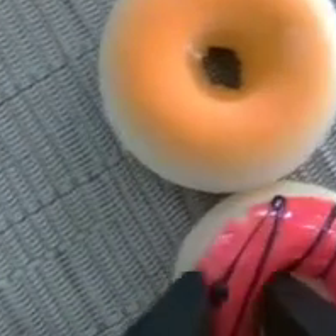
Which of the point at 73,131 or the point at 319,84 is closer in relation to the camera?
the point at 319,84

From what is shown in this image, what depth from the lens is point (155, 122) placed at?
3.77 inches

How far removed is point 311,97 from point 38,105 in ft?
0.19

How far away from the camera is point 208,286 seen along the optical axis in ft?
0.31

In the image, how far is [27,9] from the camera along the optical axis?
0.12 meters

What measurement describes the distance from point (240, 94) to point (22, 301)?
63 millimetres

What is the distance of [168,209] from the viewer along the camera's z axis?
0.12 m

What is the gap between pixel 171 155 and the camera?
0.10 m

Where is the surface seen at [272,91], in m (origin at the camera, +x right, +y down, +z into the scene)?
(0.018, -0.013, 0.096)

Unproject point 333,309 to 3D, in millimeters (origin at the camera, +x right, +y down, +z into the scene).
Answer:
(26, 22, 83)

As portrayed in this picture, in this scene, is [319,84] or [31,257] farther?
[31,257]

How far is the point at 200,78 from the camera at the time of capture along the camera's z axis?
0.10 meters

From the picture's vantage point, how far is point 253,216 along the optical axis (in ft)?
0.31

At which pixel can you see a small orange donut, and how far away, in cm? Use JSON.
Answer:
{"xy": [224, 62], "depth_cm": 10.1}

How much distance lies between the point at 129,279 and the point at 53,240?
0.02 metres

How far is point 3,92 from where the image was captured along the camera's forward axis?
0.12 metres

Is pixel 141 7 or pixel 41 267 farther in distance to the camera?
pixel 41 267

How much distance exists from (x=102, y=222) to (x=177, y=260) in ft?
0.06
